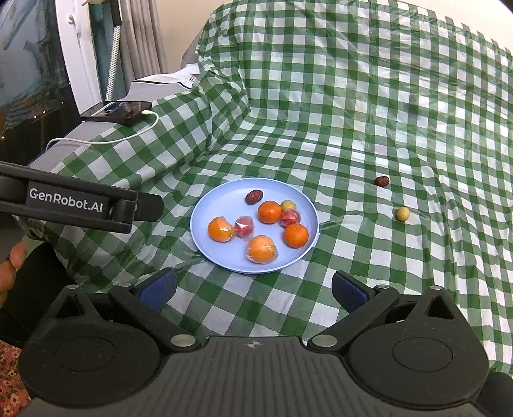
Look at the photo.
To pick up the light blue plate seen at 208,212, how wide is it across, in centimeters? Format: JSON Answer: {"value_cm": 19.5}
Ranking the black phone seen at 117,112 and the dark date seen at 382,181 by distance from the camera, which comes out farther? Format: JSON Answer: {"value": "dark date"}
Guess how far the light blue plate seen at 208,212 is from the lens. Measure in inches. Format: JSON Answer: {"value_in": 15.5}
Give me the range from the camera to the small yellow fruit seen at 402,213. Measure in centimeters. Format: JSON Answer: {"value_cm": 37.0}
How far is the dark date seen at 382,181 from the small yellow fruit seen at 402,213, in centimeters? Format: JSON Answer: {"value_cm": 9.2}
